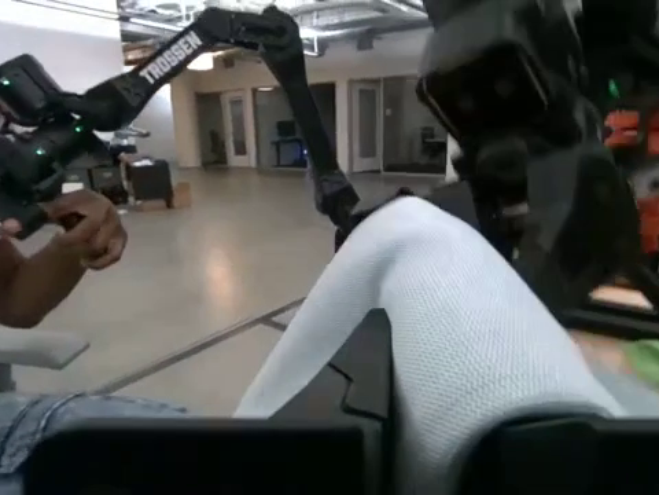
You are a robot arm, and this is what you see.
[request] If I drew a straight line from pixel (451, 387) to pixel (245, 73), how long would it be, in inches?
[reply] 233.9 in
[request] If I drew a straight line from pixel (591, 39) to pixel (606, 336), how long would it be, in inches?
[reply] 15.4 in
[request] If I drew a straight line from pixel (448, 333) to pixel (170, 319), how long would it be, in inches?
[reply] 106.3 in
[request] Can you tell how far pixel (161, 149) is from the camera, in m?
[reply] 5.407 m
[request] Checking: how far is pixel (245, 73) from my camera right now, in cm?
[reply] 550.6 cm
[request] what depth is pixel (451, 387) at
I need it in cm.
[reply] 6.8 cm
